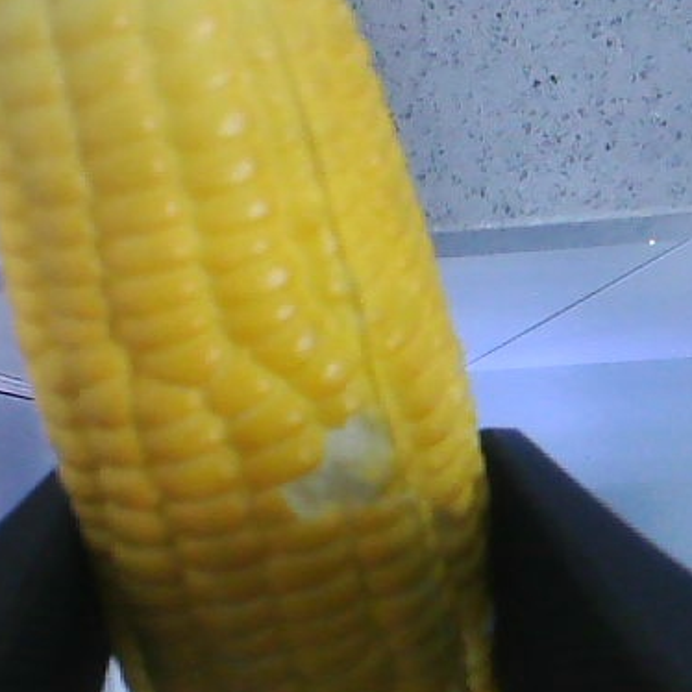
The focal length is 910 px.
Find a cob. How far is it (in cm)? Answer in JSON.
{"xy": [239, 346], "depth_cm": 8.3}
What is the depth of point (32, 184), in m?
0.083
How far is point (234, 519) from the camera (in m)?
0.085
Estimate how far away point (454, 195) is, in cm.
29.1
